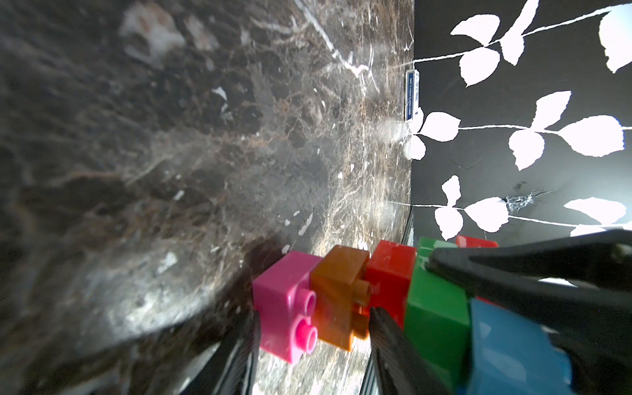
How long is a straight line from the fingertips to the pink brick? 0.6 inches.
